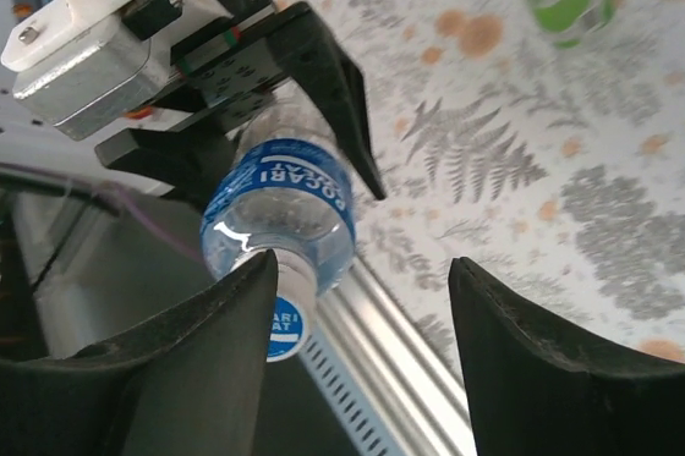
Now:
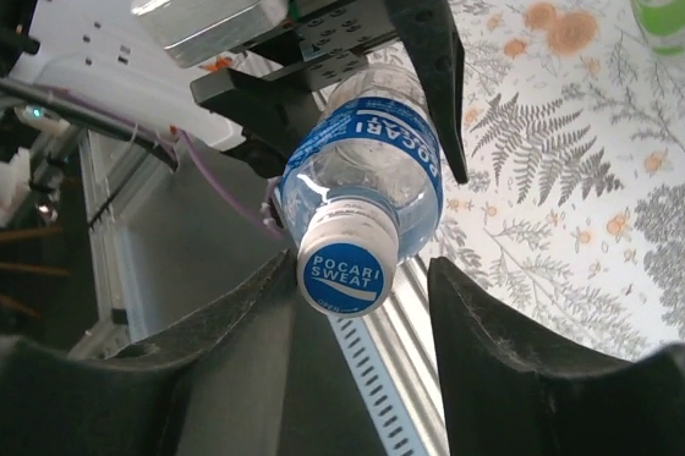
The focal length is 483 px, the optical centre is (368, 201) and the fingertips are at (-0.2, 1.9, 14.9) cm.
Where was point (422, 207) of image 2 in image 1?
[336, 238]
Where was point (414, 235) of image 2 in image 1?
[330, 267]
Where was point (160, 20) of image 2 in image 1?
[44, 100]
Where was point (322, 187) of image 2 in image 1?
[241, 234]
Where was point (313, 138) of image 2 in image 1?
[224, 190]
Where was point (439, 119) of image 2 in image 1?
[349, 144]
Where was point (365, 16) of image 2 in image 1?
[256, 61]
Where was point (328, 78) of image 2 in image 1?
[239, 118]
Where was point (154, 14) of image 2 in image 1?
[36, 96]
